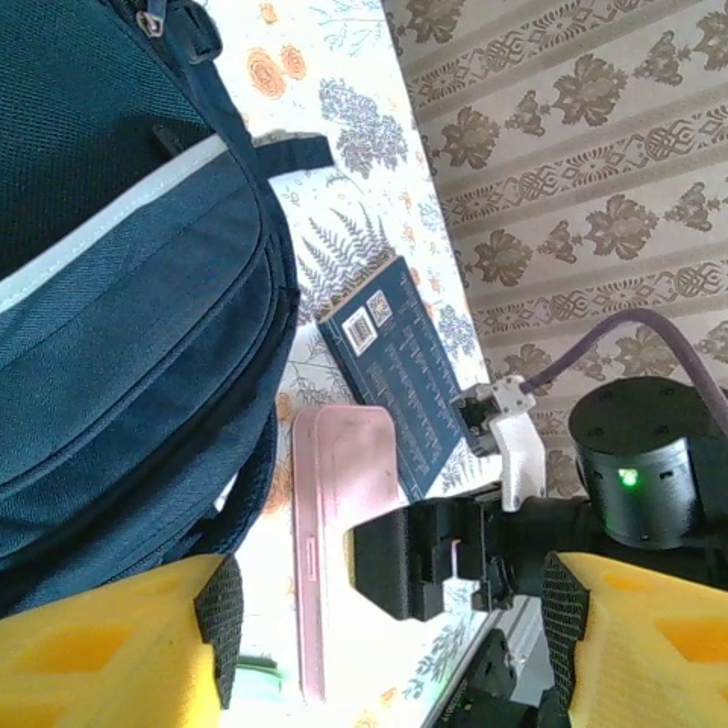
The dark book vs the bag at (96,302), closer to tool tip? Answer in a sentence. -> Closer one's the bag.
